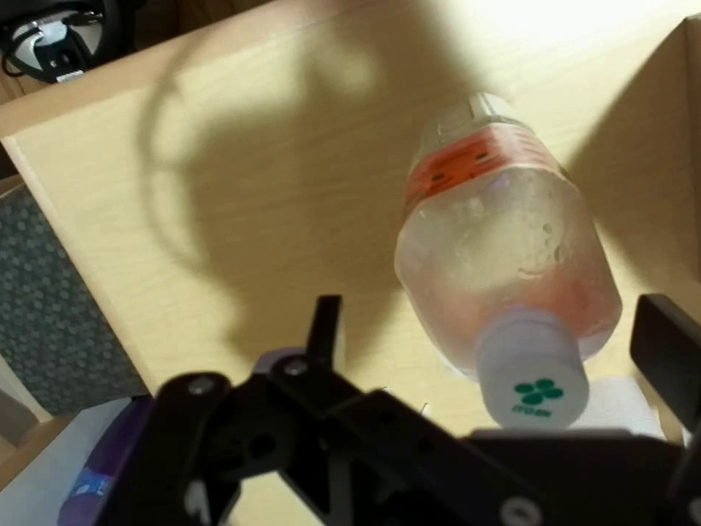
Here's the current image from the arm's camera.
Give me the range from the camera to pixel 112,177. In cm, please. ~48cm
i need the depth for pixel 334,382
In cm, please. ~11cm
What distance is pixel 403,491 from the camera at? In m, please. ~0.08m
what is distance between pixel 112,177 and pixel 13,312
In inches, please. ~23in
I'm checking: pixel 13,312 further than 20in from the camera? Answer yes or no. Yes
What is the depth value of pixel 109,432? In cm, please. ~133cm
